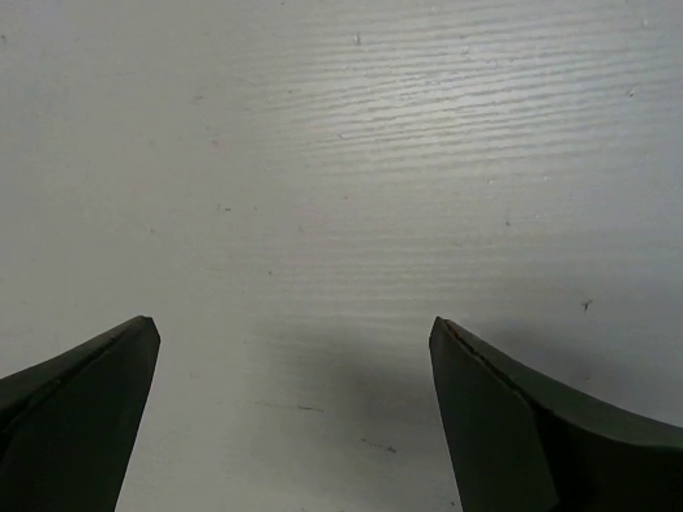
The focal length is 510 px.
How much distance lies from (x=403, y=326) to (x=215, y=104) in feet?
0.419

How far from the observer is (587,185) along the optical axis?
0.184 metres

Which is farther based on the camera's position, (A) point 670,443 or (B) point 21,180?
(B) point 21,180

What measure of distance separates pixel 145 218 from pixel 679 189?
221mm

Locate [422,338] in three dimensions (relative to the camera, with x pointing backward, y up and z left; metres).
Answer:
(-0.208, -0.033, -0.033)

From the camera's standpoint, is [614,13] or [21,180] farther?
[21,180]

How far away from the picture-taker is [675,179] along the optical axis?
6.90 inches

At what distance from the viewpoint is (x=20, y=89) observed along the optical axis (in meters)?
0.265

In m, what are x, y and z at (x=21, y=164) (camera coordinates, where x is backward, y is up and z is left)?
(-0.270, 0.050, 0.175)

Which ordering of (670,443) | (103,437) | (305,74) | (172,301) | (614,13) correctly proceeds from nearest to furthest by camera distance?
(670,443) → (103,437) → (614,13) → (305,74) → (172,301)

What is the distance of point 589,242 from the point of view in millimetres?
185

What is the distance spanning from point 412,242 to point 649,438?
0.462ft

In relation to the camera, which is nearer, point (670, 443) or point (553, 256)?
point (670, 443)

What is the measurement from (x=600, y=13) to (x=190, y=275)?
194 millimetres

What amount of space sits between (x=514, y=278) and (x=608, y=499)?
5.42 inches

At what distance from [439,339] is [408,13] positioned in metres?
0.127

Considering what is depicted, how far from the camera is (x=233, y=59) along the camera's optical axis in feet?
0.731

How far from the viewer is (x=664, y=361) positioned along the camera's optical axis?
181 millimetres

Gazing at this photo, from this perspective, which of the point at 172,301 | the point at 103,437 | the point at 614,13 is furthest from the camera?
the point at 172,301

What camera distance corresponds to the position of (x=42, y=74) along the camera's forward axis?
10.19 inches

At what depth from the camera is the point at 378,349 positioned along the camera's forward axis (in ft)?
0.703

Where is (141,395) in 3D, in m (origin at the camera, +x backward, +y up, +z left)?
(-0.133, -0.038, 0.054)

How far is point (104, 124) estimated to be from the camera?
24.9 cm
